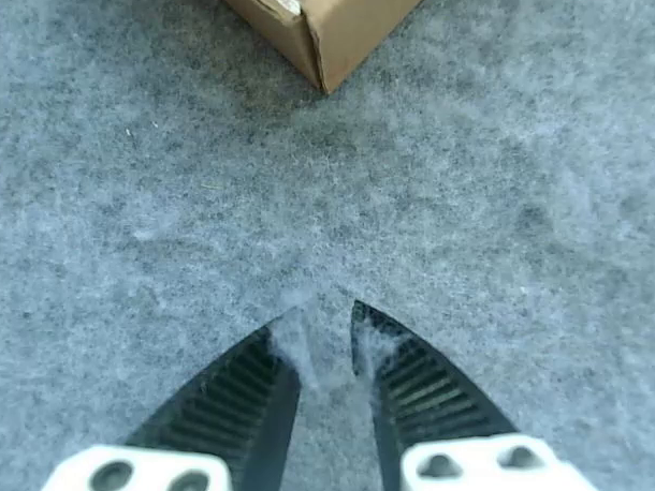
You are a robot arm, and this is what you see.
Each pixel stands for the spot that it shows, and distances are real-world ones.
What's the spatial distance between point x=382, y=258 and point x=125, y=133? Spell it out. Nine centimetres
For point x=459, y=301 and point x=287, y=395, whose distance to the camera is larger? Point x=459, y=301
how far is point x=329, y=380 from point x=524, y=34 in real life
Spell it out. Eleven centimetres
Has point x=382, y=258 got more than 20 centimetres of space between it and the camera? Nope
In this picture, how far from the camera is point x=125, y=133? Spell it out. Fifteen centimetres
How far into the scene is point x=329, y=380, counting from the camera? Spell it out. Thirteen centimetres
